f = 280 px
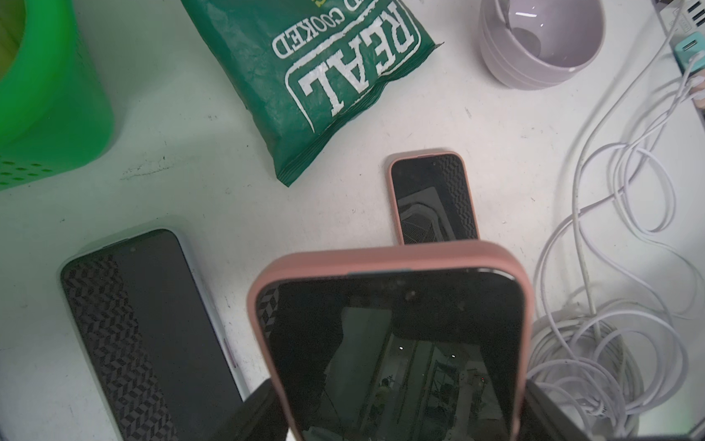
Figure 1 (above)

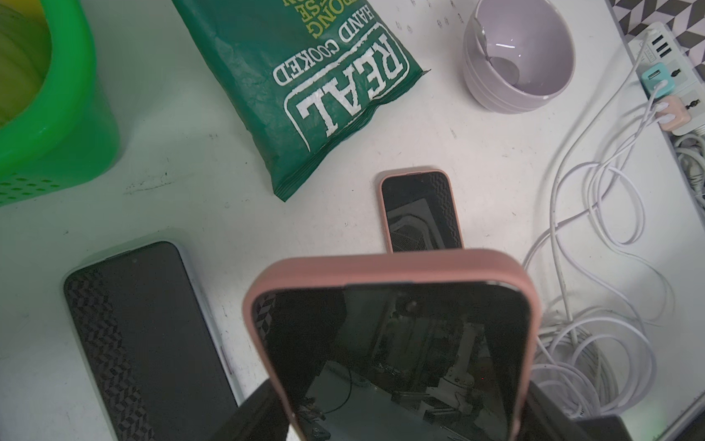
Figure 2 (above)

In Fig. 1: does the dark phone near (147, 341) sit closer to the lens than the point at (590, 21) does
Yes
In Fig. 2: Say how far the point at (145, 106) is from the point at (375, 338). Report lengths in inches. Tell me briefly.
About 10.7 inches, straight-line.
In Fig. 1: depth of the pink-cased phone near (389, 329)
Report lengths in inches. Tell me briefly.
Roughly 2.8 inches.
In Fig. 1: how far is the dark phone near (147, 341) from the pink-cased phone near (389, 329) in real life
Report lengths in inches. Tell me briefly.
They're about 8.0 inches apart.
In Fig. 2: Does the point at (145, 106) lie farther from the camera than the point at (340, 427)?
Yes
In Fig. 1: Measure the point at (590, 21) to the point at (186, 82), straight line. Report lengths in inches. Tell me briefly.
Around 14.5 inches, point to point.
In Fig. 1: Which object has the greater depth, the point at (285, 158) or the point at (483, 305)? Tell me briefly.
The point at (285, 158) is the farther one.
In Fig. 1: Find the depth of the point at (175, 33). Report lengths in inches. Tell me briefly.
Roughly 9.3 inches from the viewpoint.
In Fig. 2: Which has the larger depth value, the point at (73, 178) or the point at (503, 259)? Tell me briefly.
The farther one is the point at (73, 178).
